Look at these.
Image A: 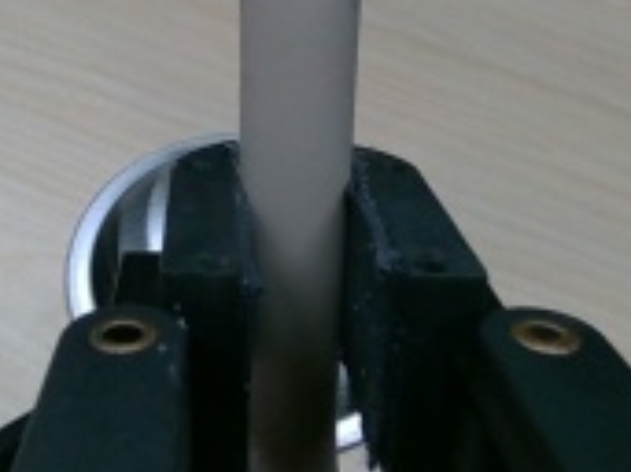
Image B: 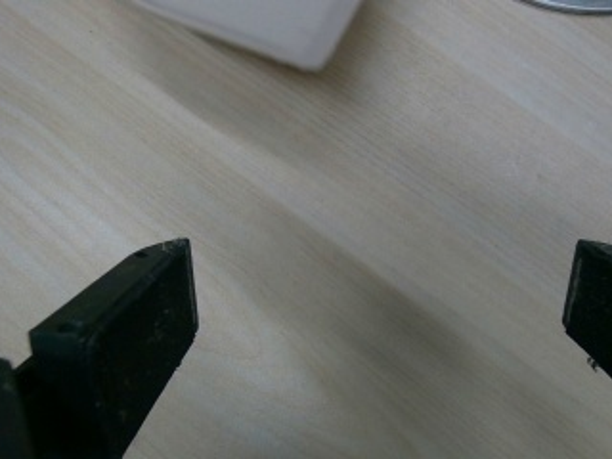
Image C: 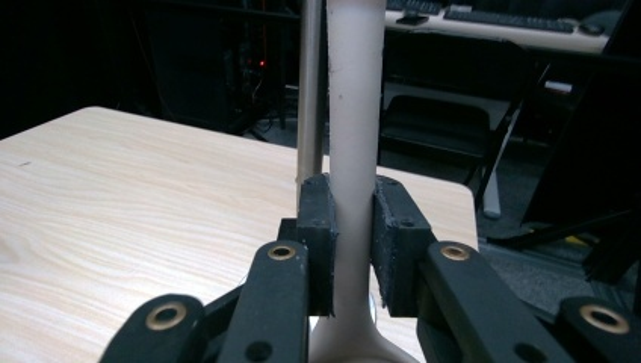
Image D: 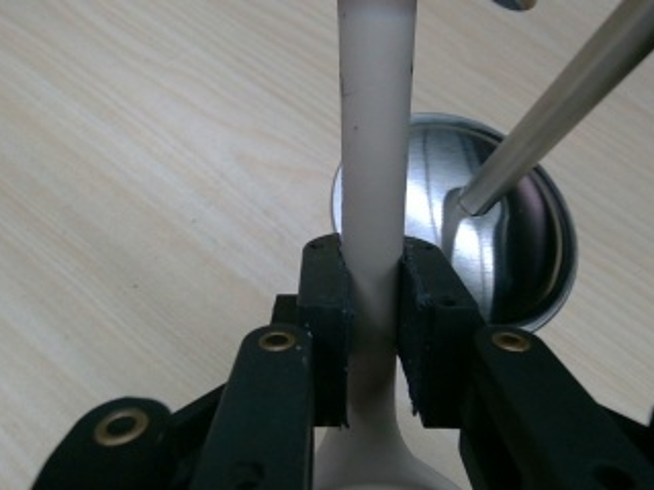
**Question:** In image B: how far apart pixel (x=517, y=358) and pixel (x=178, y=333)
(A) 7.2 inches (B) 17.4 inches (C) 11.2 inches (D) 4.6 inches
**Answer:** (D) 4.6 inches

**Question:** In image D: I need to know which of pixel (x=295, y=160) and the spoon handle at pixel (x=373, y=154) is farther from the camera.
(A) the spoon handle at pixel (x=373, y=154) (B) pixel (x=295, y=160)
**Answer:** (B) pixel (x=295, y=160)

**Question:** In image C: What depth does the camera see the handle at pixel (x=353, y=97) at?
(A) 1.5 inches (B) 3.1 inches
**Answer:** (B) 3.1 inches

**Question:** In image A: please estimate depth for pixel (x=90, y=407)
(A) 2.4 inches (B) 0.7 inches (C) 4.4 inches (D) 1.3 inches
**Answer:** (A) 2.4 inches

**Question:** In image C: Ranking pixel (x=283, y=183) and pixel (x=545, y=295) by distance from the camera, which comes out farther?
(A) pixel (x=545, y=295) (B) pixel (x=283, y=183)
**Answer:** (A) pixel (x=545, y=295)

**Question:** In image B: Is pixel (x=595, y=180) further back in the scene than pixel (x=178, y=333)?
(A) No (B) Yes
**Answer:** (B) Yes

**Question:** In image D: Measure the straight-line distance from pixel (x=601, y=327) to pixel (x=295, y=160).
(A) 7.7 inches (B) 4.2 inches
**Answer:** (A) 7.7 inches

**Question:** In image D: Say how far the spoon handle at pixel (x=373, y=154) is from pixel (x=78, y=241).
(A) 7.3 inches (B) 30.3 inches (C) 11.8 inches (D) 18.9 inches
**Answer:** (A) 7.3 inches

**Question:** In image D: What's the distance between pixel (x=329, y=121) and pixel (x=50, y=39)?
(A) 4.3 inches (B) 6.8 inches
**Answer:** (B) 6.8 inches

